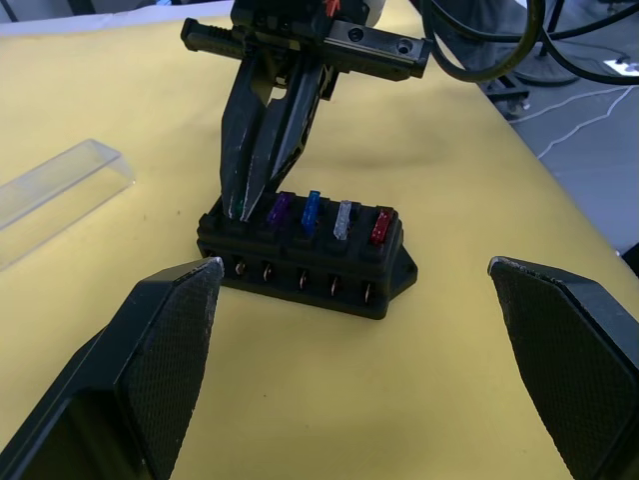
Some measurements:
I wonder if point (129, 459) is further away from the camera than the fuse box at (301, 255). no
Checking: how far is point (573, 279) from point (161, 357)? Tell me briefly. 78 millimeters or so.
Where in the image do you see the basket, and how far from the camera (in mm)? No basket in view, so I can't say.
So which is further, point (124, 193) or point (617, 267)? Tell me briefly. Point (124, 193).
